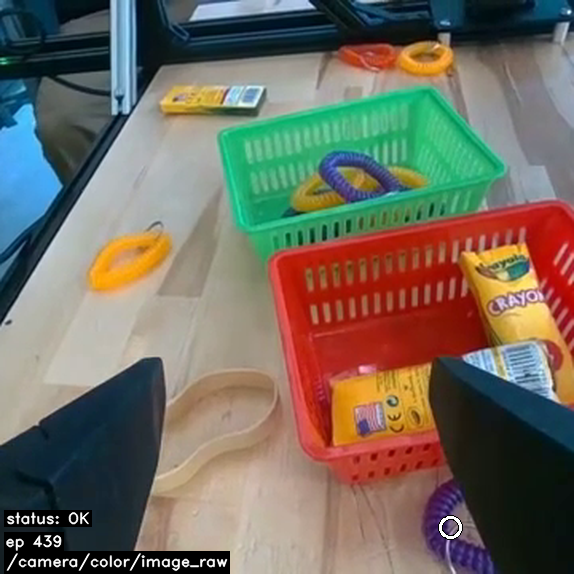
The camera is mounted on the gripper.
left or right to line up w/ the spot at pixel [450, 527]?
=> right
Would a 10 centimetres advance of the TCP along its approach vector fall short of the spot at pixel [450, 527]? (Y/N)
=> N
